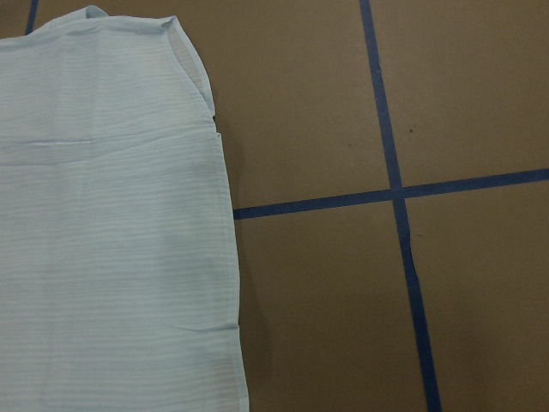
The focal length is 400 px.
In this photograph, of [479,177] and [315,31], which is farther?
[315,31]

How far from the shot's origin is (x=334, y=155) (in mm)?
357

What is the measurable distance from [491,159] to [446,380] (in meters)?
0.180

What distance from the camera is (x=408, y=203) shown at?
331 millimetres

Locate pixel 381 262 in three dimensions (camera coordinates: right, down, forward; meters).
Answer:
(0.085, 0.046, 0.319)

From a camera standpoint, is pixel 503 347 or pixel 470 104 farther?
pixel 470 104

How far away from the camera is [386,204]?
0.334m

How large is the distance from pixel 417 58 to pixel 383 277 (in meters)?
0.210

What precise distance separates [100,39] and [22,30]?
12.5cm

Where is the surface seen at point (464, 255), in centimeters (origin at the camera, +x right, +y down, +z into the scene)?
(14.7, 4.0, 30.9)

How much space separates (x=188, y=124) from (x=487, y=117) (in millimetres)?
274

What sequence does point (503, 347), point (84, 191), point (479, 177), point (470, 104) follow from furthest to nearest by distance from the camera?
point (84, 191)
point (470, 104)
point (479, 177)
point (503, 347)

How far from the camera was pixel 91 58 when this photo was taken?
17.54 inches

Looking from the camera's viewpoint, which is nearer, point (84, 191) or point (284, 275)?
point (284, 275)

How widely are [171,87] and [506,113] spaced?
319 millimetres

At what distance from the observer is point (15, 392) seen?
33.6cm

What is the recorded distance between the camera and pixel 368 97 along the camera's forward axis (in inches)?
14.58

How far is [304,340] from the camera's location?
1.018ft

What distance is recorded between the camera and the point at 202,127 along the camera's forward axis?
1.261ft

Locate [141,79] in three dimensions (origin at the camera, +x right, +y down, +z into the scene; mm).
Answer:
(-144, -135, 427)

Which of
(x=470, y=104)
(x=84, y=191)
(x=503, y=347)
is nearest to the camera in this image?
(x=503, y=347)

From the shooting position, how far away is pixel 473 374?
28.2 centimetres

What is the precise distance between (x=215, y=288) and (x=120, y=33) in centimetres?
32.0
